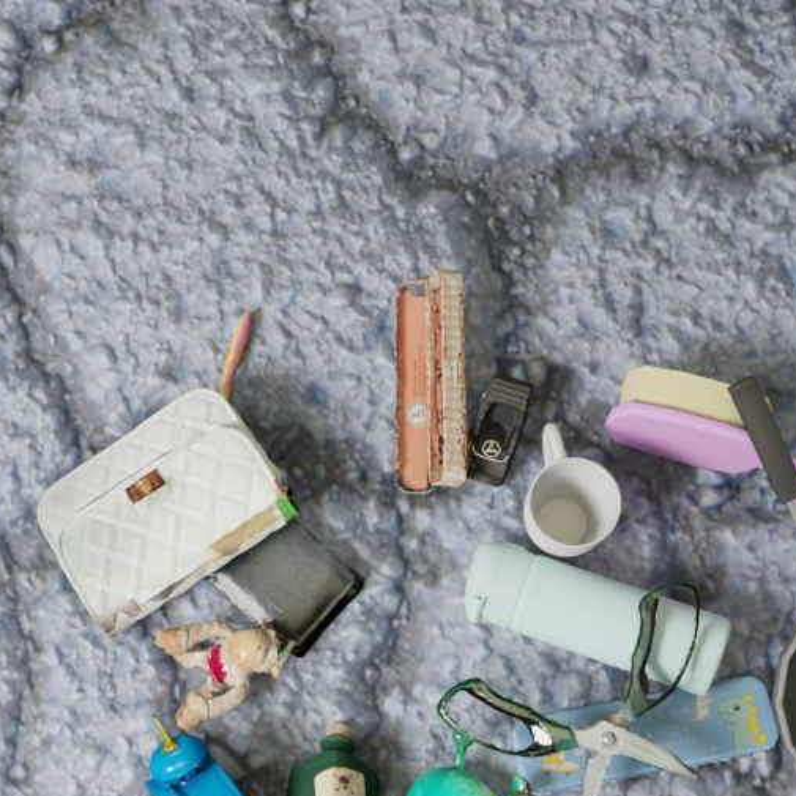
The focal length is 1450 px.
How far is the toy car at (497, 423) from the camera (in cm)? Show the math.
Opposite edges: (514, 377), (480, 481)
Physical size ≈ 9.0 cm
Apparent size = √((514 - 480)² + (481 - 377)²) = 109 px
Depth = focal length · physical size / apparent size = 1450 · 9.0 / 109 = 119.7 cm
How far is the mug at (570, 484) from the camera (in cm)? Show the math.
Opposite edges: (557, 424), (557, 557)
Physical size ≈ 10.7 cm
Apparent size = 557 - 424 = 133 px
Depth = focal length · physical size / apparent size = 1450 · 10.7 / 133 = 116.7 cm
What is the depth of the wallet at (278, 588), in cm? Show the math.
Opposite edges: (224, 565), (311, 646)
Physical size ≈ 9.9 cm
Apparent size = √((311 - 224)² + (646 - 565)²) = 119 px
Depth = focal length · physical size / apparent size = 1450 · 9.9 / 119 = 120.6 cm
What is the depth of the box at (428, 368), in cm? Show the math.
Opposite edges: (430, 273), (433, 488)
Physical size ≈ 18.0 cm
Apparent size = √((433 - 430)² + (488 - 273)²) = 215 px
Depth = focal length · physical size / apparent size = 1450 · 18.0 / 215 = 121.4 cm
